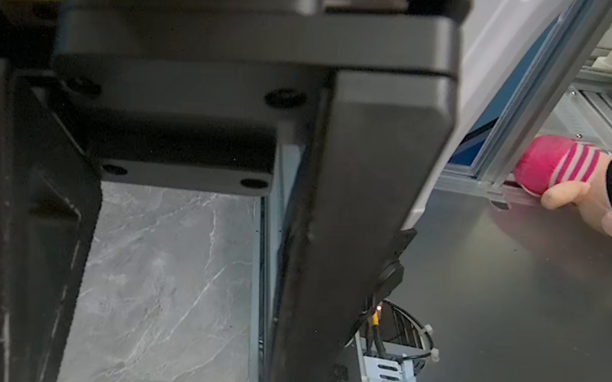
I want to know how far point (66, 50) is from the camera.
8.6 centimetres

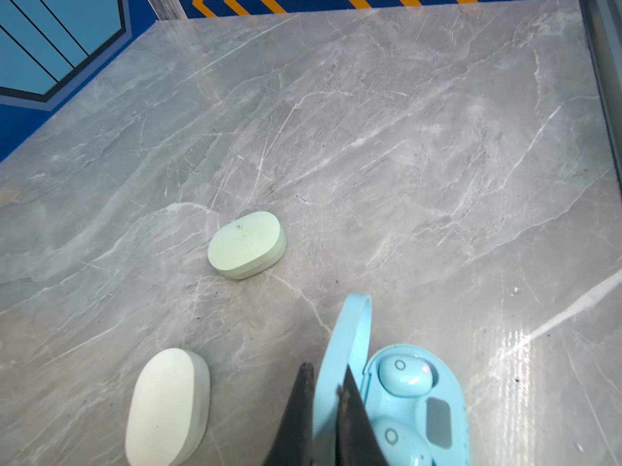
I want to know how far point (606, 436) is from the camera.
12.8 centimetres

